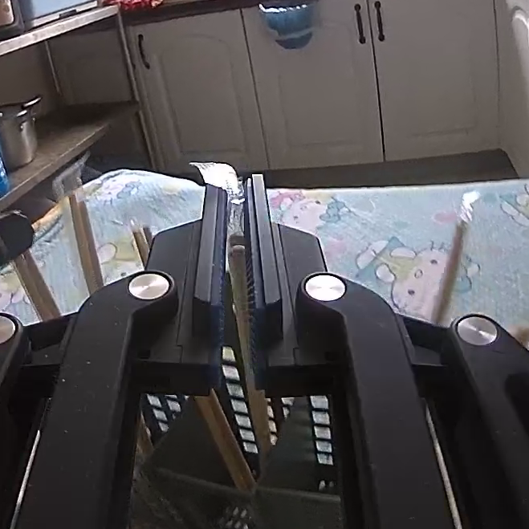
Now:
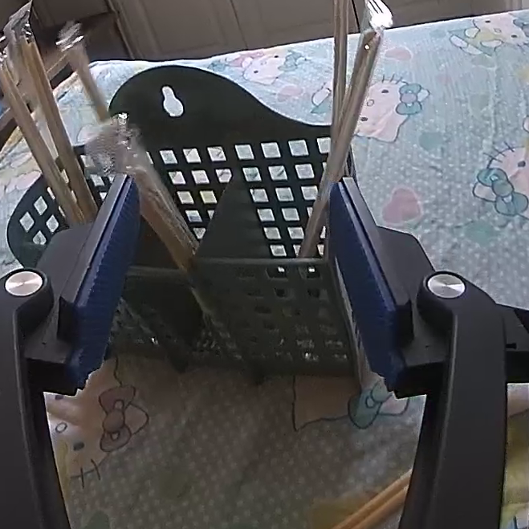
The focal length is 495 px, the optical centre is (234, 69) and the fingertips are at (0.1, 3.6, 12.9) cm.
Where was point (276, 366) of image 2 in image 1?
out of view
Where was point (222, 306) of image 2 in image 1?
[271, 517]
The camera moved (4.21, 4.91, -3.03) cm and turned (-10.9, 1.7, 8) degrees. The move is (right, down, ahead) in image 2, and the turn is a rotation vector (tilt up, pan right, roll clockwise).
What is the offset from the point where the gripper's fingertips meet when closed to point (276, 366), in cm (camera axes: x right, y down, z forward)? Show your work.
Same point in image 1: out of view, so can't triangulate
Estimated depth ≈ 23.0 cm
Right of the camera ≈ 2.3 cm
Down from the camera ≈ 15.9 cm
From the fingertips = (right, down, depth) - fingertips = (2.3, 15.9, 23.0) - (0.1, 3.6, 12.9) = (2.2, 12.3, 10.1) cm
Between the fingers? no
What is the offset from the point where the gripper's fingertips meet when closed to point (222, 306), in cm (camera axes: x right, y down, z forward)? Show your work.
Same point in image 1: (271, 517)
Lens distortion: too large to triangulate
Estimated depth ≈ 21.0 cm
Right of the camera ≈ -0.5 cm
Down from the camera ≈ 10.9 cm
From the fingertips = (right, down, depth) - fingertips = (-0.5, 10.9, 21.0) - (0.1, 3.6, 12.9) = (-0.6, 7.3, 8.1) cm
Between the fingers? no
